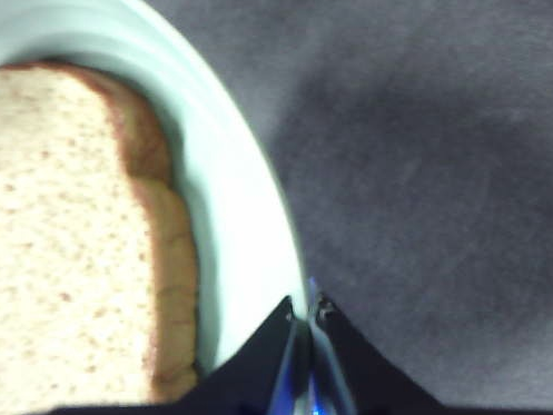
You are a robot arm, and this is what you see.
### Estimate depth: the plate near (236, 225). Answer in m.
0.151 metres.

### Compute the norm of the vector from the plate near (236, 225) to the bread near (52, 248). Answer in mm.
I get 66 millimetres.

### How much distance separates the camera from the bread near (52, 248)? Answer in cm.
The bread near (52, 248) sits about 17.2 centimetres away.

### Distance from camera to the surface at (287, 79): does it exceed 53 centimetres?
no

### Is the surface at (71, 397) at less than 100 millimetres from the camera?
no

